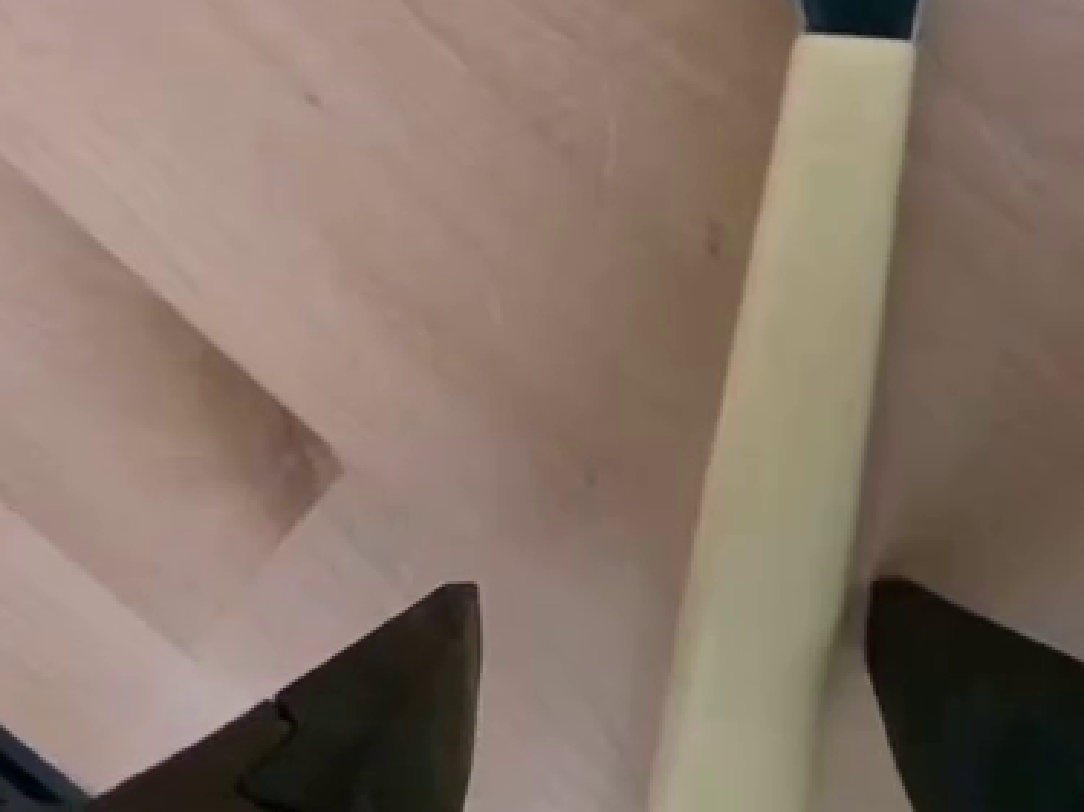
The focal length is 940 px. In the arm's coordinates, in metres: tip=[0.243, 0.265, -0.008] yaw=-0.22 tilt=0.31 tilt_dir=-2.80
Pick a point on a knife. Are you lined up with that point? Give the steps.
Knife: pixel (767, 484)
Going straight down, the gripper lands at: (671, 618)
Gap right in the picture: about 0.010 m
Gap up in the picture: about 0.030 m
Picture right, in the arm's axes = (cos(yaw), sin(yaw)) = (cos(-0.22), sin(-0.22)) = (0.976, -0.218)
Picture up, in the arm's axes = (-sin(yaw), cos(yaw)) = (0.218, 0.976)
Move = gap right * picture right + gap up * picture up = 0.010 * (0.976, -0.218) + 0.030 * (0.218, 0.976) = (0.016, 0.027) m
New position = tip + move = (0.243, 0.265) + (0.016, 0.027) = (0.259, 0.292) m
Distance to move = sqrt(0.016^2 + 0.027^2) = 0.031 m
Lined up (within 0.02 m)? 0.031 >= 0.02, so no
